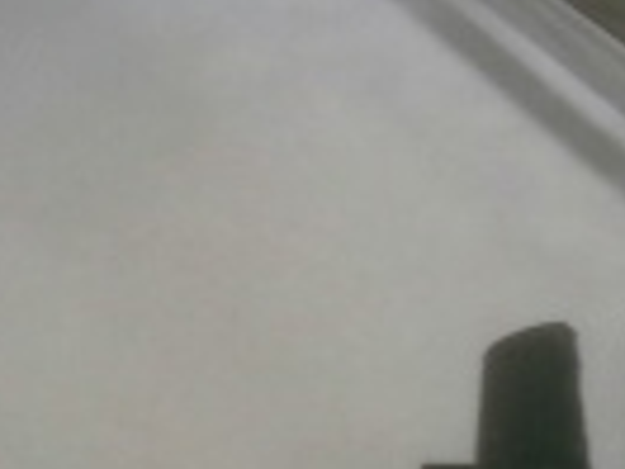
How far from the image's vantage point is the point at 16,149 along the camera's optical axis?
230 millimetres

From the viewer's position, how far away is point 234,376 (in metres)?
0.184

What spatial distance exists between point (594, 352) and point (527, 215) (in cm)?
3.1

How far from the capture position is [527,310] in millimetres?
176

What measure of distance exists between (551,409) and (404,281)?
4.01 inches

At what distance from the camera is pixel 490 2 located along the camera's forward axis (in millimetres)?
220

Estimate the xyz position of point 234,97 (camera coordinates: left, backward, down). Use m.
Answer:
(0.015, -0.222, -0.028)

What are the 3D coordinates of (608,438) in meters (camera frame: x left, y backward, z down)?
(-0.047, -0.158, 0.033)

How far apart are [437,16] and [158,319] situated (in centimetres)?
8.6

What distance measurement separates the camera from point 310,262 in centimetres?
19.3

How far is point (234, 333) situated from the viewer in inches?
7.43

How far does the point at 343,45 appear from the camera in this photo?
0.223 metres

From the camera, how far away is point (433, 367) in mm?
174

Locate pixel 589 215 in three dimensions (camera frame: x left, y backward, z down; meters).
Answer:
(-0.051, -0.183, -0.004)

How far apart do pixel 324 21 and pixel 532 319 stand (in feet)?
0.289

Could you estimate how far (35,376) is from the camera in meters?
0.195

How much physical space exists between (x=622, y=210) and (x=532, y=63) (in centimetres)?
4.1
